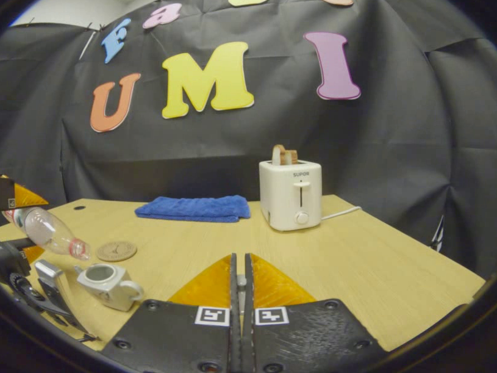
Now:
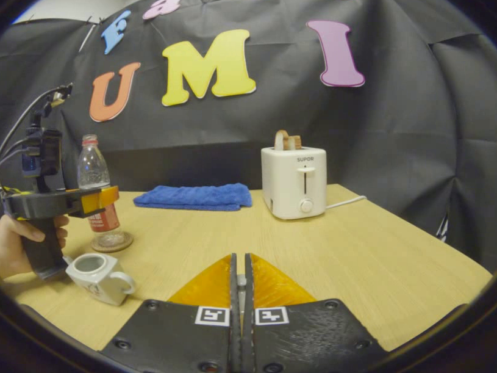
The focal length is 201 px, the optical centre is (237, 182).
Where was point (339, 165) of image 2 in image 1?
[335, 177]
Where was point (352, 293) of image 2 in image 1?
[345, 299]
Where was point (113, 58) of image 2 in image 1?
[113, 68]
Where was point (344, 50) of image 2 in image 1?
[340, 63]
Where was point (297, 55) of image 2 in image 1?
[295, 68]
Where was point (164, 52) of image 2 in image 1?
[164, 64]
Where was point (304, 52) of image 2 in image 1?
[301, 65]
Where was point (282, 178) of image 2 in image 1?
[279, 192]
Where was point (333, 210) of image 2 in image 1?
[328, 221]
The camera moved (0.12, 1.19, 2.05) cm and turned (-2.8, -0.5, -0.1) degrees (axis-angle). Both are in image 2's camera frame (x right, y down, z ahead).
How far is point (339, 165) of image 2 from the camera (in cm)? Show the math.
Match in image 1: (335, 177)
Lens distortion: too large to triangulate
Depth: about 62.6 cm
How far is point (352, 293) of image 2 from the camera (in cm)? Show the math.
Match in image 1: (345, 299)
Lens distortion: too large to triangulate
Depth: about 17.6 cm
